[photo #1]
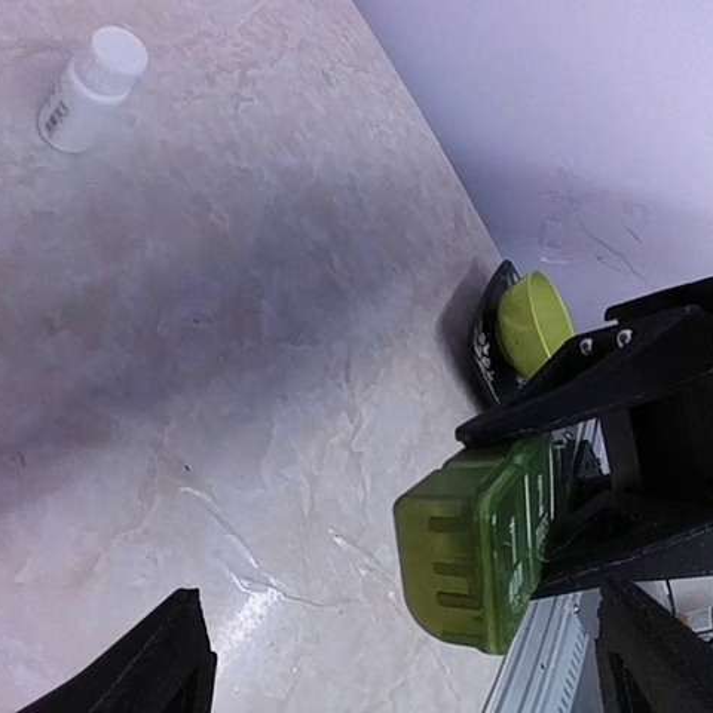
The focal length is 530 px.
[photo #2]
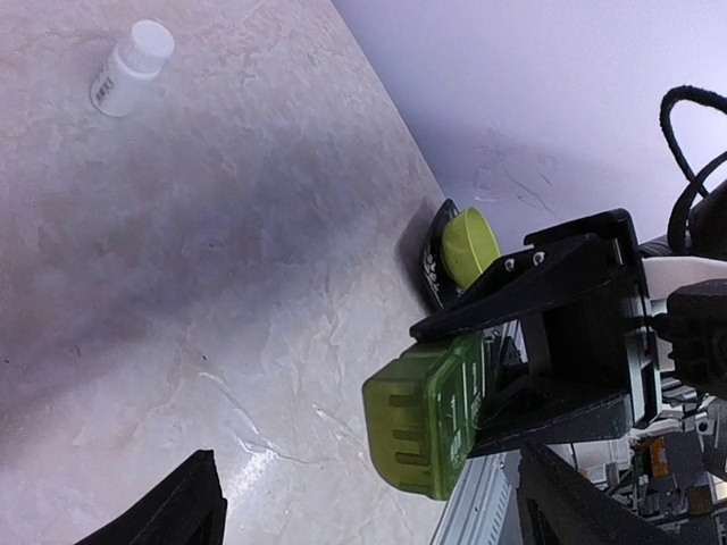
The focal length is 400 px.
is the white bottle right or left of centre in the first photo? left
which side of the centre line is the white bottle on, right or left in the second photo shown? left
